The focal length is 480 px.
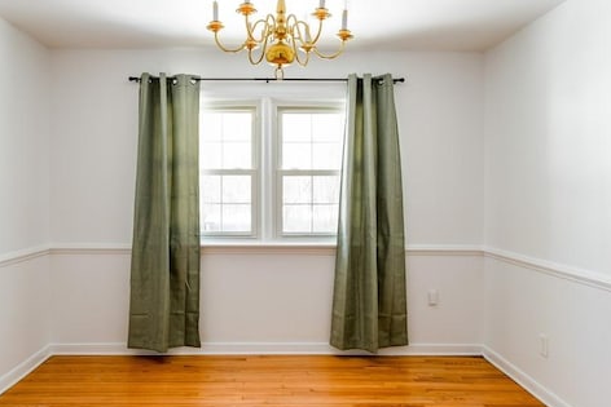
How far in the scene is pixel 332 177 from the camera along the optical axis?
3984mm

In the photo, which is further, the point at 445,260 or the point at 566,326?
the point at 445,260

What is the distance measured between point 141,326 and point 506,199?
2881 mm

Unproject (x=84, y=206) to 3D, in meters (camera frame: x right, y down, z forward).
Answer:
(-1.75, 0.02, 3.70)

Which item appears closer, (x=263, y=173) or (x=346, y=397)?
(x=346, y=397)

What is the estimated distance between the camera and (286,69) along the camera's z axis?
3.83 m

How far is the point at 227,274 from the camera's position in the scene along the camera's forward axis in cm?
381

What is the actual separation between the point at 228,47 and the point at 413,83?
58.9 inches

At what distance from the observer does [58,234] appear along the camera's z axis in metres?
3.68

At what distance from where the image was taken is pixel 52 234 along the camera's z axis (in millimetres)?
3678

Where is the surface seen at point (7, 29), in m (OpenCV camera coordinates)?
(-1.98, -1.16, 3.04)

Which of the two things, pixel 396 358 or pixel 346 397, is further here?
pixel 396 358

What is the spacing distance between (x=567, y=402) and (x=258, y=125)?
2752 millimetres

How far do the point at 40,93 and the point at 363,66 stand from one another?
8.22 feet

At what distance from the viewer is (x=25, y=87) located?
3284 mm

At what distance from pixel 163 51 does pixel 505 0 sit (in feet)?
7.95

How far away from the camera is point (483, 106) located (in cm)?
397

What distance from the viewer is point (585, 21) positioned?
2763 millimetres

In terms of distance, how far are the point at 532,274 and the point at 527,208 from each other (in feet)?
1.43

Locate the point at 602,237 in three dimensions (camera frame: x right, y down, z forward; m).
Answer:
(1.54, 0.17, 2.66)

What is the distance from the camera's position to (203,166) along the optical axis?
12.7 feet
